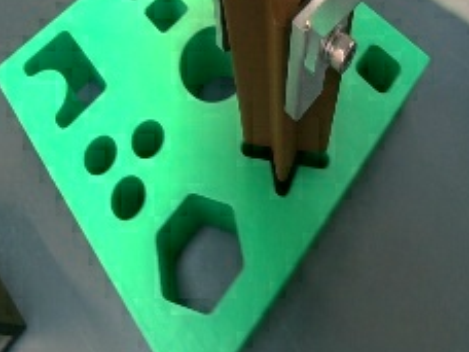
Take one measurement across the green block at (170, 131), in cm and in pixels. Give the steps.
True span ≈ 24.0 cm
Edges: (32, 39), (318, 230)
Span in pixels = √((318 − 32)² + (230 − 39)²) = 344 px
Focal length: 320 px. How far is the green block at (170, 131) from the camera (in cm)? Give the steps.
Distance from the camera = focal length × true span ÷ span in pixels = 320 × 24.0 ÷ 344 = 22.3 cm
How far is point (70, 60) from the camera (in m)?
0.271
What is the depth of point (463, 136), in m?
0.265
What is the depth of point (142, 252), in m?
0.188
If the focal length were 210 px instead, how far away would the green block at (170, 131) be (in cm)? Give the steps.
Distance from the camera = focal length × true span ÷ span in pixels = 210 × 24.0 ÷ 344 = 14.7 cm
